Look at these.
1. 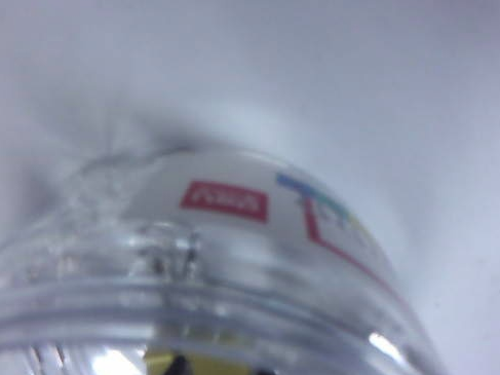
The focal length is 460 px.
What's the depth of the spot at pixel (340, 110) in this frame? Maybe 0.103 metres.
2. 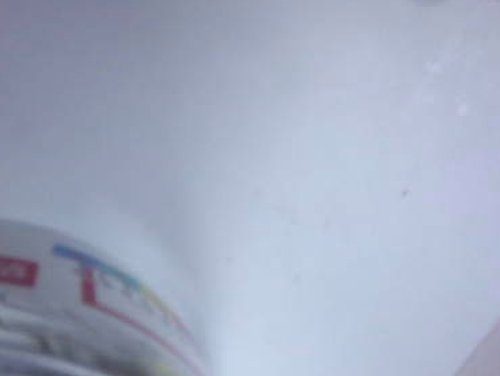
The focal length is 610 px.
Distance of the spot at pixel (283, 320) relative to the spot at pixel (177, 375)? Approximately 0.027 metres.
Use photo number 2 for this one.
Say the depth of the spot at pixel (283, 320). Approximately 0.138 metres.
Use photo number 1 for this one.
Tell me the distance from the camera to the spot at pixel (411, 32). About 0.097 metres from the camera.
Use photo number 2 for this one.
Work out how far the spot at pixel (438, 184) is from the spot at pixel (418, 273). About 0.021 metres, straight-line.
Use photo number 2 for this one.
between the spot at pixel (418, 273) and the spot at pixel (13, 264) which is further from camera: The spot at pixel (418, 273) lies farther out.
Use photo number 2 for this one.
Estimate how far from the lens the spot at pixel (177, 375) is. Looks like 0.131 metres.
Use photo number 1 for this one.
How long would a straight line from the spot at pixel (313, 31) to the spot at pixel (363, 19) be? They're about 0.011 metres apart.
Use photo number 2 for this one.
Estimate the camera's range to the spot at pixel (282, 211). 0.133 metres, roughly.
